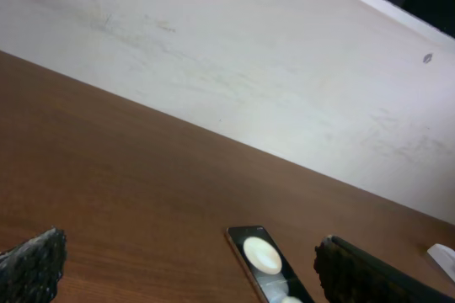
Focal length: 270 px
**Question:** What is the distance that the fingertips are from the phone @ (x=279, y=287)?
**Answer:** approximately 28.0 cm

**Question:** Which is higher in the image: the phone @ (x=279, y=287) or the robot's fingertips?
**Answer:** the robot's fingertips

